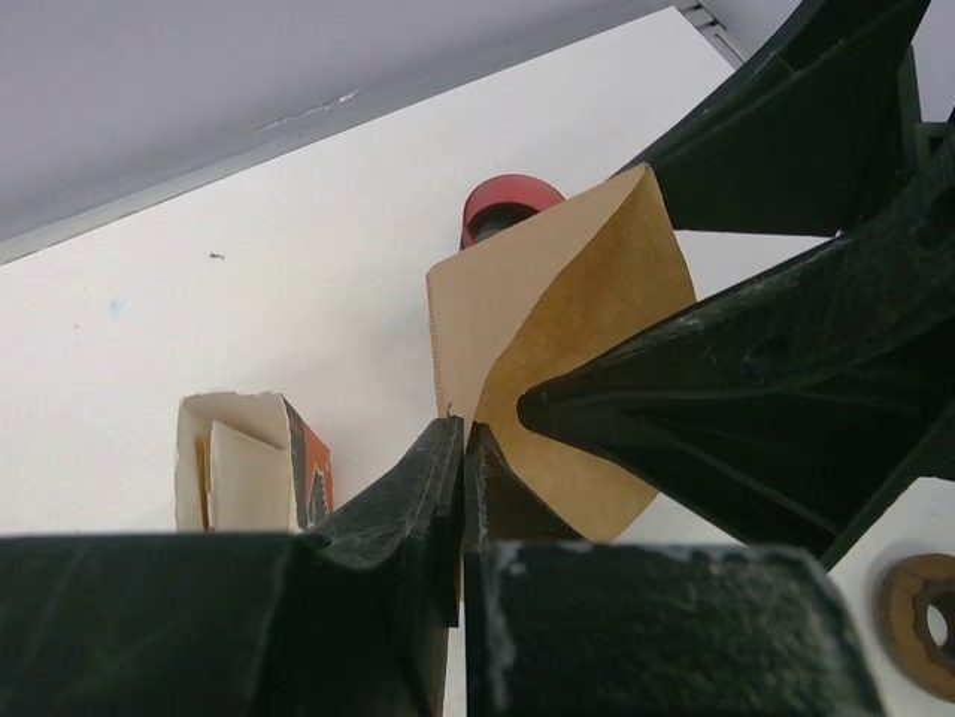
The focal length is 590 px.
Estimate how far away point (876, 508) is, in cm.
10.2
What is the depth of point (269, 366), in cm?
45.0
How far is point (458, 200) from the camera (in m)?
0.528
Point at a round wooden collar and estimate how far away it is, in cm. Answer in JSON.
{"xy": [919, 583], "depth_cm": 41.9}
